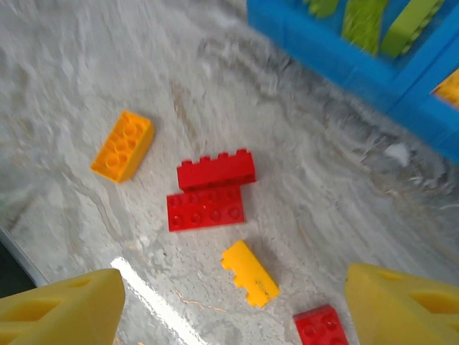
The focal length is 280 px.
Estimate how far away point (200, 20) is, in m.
0.308
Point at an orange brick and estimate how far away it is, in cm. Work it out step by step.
Pixel: (123, 146)
Edges: (107, 178), (143, 117)
Apparent size = √((143 − 107)² + (178 − 117)²) = 71 px
Real size ≈ 6.4 cm
Depth = focal length × real size ÷ apparent size = 280 × 6.4 ÷ 71 = 25.2 cm
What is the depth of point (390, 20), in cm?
27.5
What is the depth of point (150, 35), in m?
0.310
